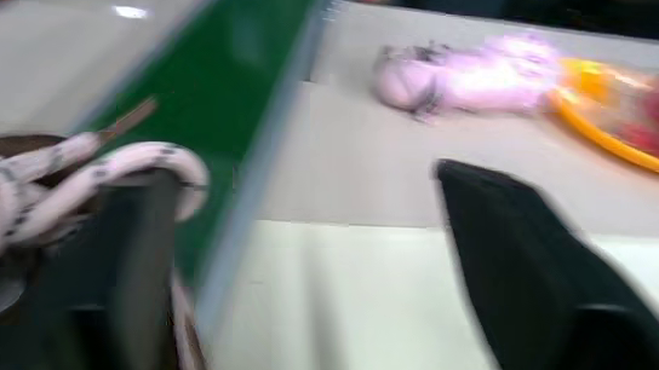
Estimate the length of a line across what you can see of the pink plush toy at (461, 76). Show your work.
Physical span ~ 14.7 cm
Edge pixels: (374, 82), (560, 71)
Span in the image = sqrt((560 - 374)**2 + (82 - 71)**2) = 186 px
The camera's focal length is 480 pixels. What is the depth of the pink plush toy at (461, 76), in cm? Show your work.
Depth = focal length * physical span / span in the image = 480 * 14.7 / 186 = 37.9 cm
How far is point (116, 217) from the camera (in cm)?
7.6
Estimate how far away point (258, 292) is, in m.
0.241
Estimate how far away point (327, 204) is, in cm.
29.0
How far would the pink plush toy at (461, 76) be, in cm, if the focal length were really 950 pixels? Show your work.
Depth = focal length * physical span / span in the image = 950 * 14.7 / 186 = 75.1 cm
